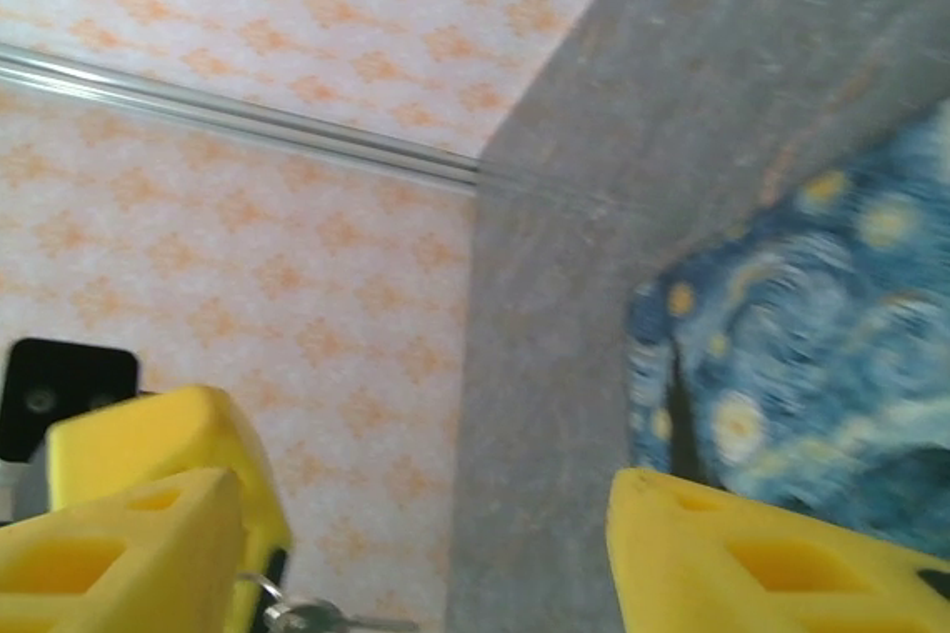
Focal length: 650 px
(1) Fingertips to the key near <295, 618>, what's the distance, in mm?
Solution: 94 millimetres, roughly.
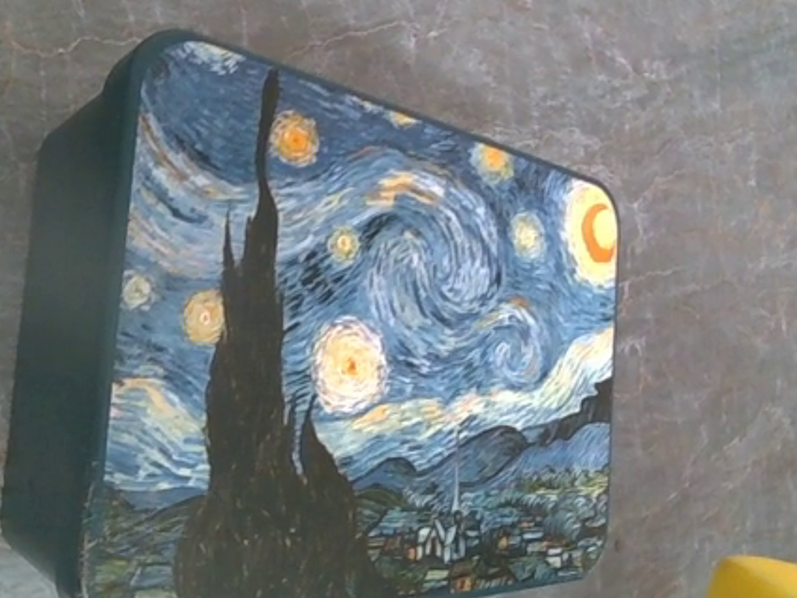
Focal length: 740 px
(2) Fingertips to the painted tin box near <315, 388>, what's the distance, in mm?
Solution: 80 millimetres, roughly.
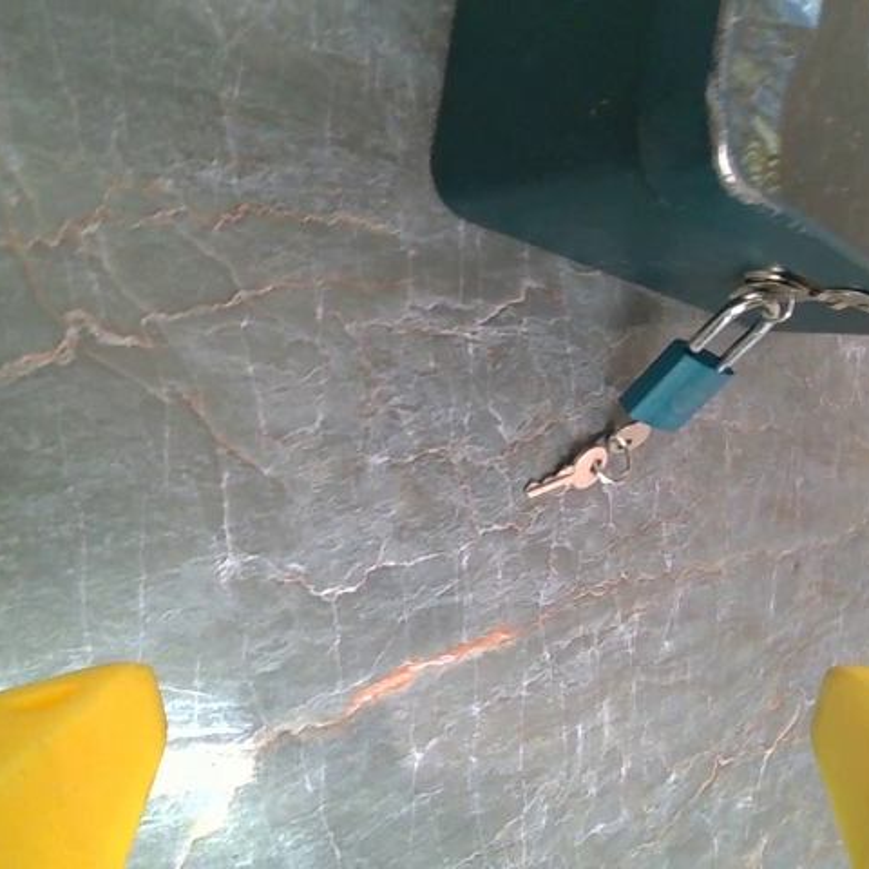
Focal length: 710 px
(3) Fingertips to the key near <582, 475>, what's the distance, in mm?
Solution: 122 millimetres, roughly.
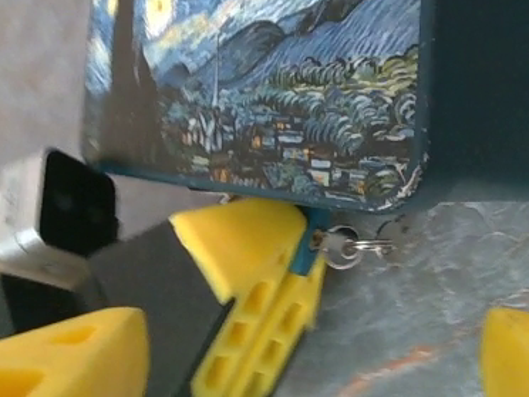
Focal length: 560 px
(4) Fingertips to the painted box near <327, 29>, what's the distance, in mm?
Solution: 70 millimetres, roughly.
